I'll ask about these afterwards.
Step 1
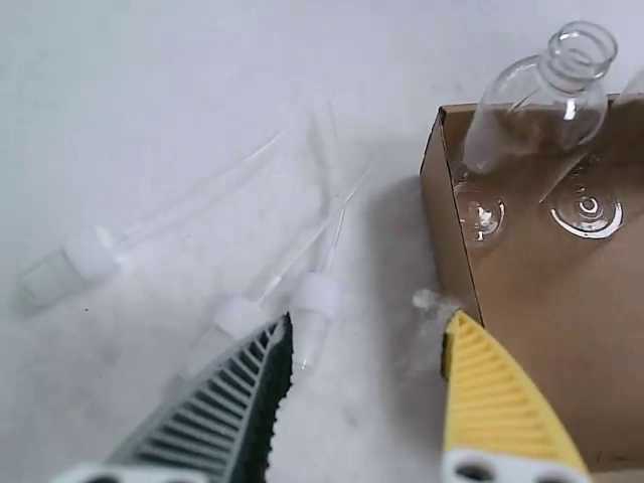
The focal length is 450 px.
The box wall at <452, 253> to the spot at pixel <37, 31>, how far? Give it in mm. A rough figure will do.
285

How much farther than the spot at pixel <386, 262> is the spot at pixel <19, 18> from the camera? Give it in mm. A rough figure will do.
69

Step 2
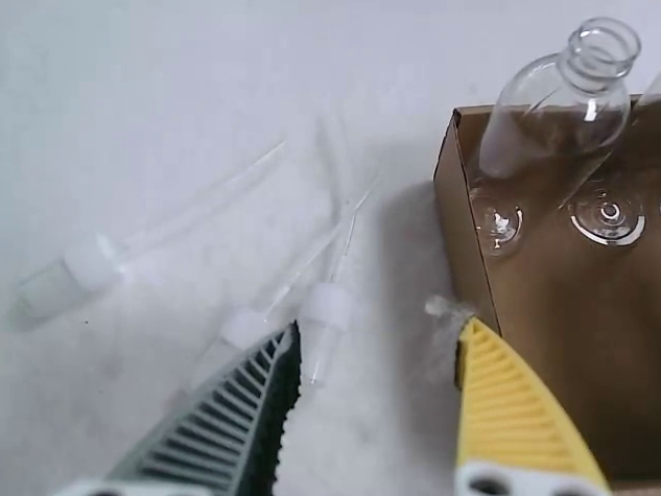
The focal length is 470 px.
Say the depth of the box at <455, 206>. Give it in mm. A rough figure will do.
205

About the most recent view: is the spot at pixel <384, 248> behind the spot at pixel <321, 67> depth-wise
no

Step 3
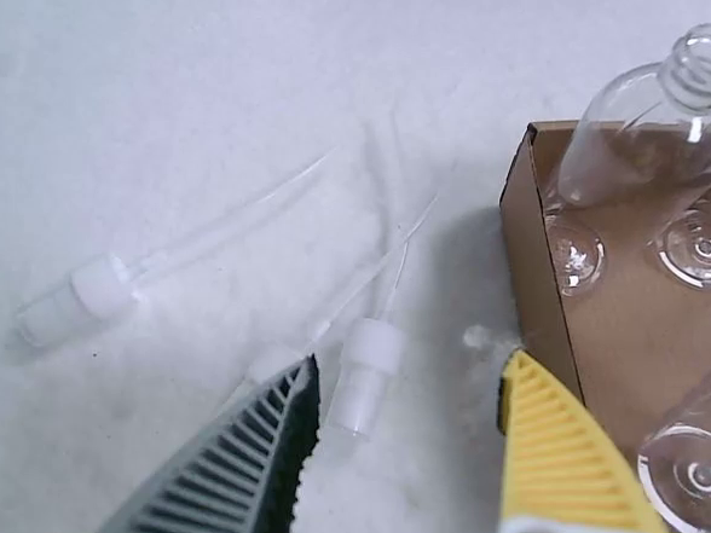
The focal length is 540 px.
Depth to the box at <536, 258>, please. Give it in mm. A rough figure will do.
194

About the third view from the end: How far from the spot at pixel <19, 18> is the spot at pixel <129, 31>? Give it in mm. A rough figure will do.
75

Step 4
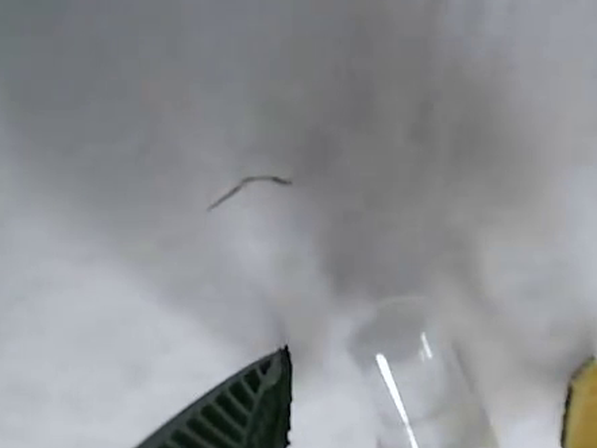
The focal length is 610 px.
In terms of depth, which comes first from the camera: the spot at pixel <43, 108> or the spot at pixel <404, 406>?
spot at pixel <43, 108>

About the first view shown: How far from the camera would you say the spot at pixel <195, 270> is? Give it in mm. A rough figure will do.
218

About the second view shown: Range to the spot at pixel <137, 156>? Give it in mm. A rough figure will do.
247

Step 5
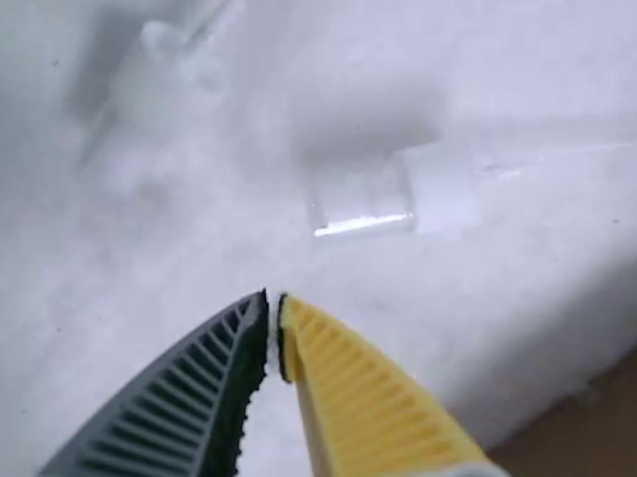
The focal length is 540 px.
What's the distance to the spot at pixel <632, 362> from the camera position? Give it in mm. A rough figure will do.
187

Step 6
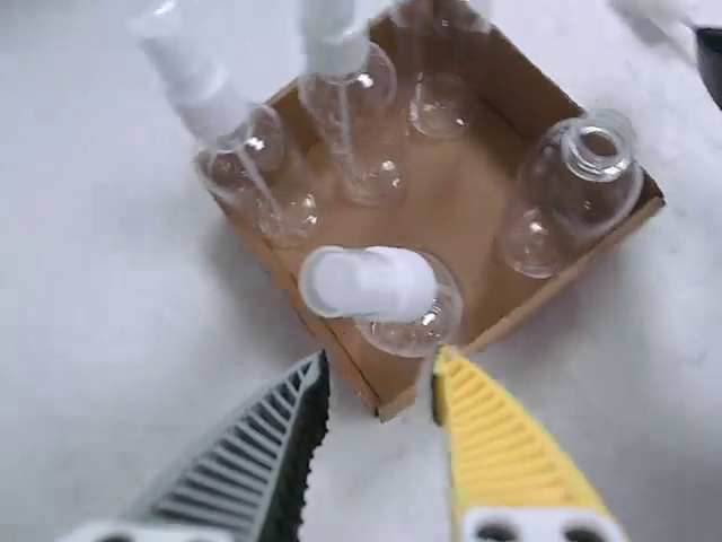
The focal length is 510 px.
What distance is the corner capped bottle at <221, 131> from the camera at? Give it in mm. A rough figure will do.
183

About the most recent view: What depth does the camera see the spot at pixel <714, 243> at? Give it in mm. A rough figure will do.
257

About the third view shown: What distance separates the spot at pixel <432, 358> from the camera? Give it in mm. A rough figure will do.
209

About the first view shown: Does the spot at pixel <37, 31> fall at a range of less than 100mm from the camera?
no

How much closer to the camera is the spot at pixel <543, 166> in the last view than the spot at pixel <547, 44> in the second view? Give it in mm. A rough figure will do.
98

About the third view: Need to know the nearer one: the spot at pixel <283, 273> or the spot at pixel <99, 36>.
spot at pixel <283, 273>

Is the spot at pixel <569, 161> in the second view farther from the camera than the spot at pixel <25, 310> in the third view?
no

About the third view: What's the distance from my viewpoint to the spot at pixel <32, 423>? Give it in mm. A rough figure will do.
197

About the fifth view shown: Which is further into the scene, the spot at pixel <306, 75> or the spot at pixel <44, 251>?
spot at pixel <44, 251>

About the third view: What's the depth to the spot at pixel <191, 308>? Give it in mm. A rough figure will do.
218

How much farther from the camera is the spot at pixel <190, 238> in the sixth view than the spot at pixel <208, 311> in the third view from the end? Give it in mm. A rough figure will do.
167

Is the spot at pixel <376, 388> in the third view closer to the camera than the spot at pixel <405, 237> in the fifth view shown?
no

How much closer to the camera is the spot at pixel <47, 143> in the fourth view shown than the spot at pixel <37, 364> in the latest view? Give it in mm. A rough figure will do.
173

